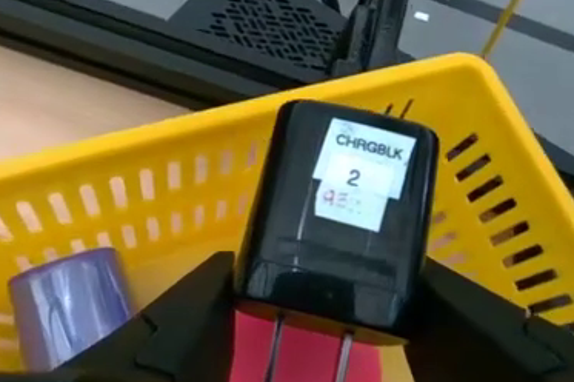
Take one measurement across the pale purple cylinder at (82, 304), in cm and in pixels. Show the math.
True size ~ 2.6 cm
Edges: (17, 326), (126, 290)
Apparent size = sqrt((126 - 17)**2 + (326 - 290)**2) = 115 px
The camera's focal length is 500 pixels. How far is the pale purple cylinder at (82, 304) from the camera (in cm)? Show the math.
Depth = focal length * true size / apparent size = 500 * 2.6 / 115 = 11.3 cm
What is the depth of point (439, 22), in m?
1.418
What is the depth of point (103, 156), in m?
0.108
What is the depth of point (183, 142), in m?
0.116
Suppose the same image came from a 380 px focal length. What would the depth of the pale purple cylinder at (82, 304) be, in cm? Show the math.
Depth = focal length * true size / apparent size = 380 * 2.6 / 115 = 8.6 cm
